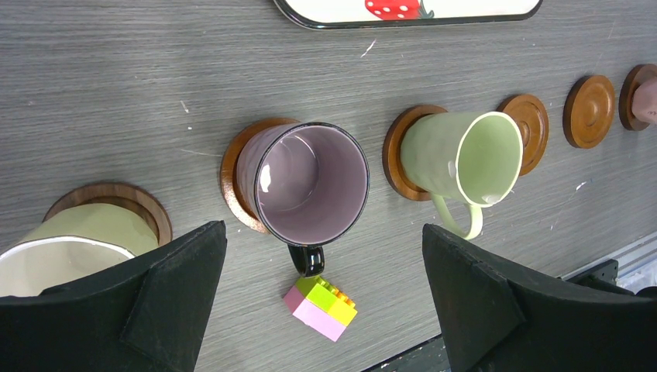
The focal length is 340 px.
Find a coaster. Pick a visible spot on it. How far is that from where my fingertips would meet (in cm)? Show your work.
Where the fingertips would meet: at (322, 228), depth ≈ 14.9 cm
Coaster: at (589, 102), depth ≈ 50.0 cm
Ahead = object depth − fingertip depth = 50.0 − 14.9 = 35.1 cm
Right of the fingertips ≈ 39.8 cm
Down from the fingertips ≈ -14.7 cm
Straight-line distance = √(ahead² + right² + down²) = √(35.1² + 39.8² + (-14.7)²) = 55.1 cm
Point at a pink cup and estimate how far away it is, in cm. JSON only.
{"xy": [302, 163], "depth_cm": 32.8}
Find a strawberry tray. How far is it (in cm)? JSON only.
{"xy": [318, 15], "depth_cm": 30.0}
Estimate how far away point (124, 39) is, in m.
0.252
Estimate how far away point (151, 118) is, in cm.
26.9
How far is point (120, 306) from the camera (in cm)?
7.4
